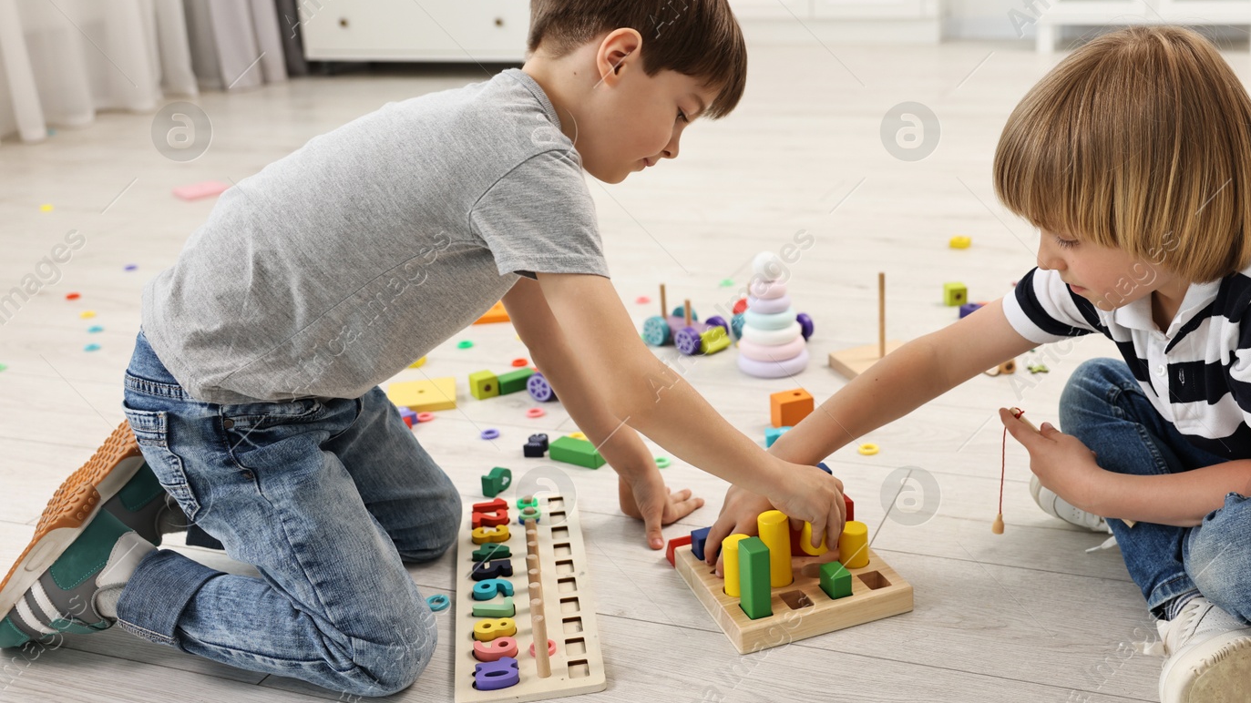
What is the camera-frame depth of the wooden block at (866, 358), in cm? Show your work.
Edges: (828, 359), (902, 342)
Actual span parallel to the image plane ~ 8.9 cm
Apparent span = sqrt((902 - 828)**2 + (359 - 342)**2) = 76 px
Focal length ~ 1220 px
Distance = focal length * actual span / apparent span = 1220 * 8.9 / 76 = 142.9 cm
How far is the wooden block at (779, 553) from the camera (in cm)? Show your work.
Edges: (772, 510), (778, 587)
Actual span parallel to the image plane ~ 6.1 cm
Apparent span = sqrt((778 - 772)**2 + (587 - 510)**2) = 77 px
Distance = focal length * actual span / apparent span = 1220 * 6.1 / 77 = 96.6 cm
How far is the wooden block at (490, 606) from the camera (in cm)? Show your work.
Edges: (471, 610), (515, 605)
Actual span parallel to the image plane ~ 3.5 cm
Apparent span = sqrt((515 - 471)**2 + (610 - 605)**2) = 44 px
Distance = focal length * actual span / apparent span = 1220 * 3.5 / 44 = 97.0 cm
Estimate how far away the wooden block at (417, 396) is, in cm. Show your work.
Edges: (387, 397), (456, 390)
Actual span parallel to the image plane ~ 7.8 cm
Apparent span = sqrt((456 - 387)**2 + (397 - 390)**2) = 69 px
Distance = focal length * actual span / apparent span = 1220 * 7.8 / 69 = 137.9 cm
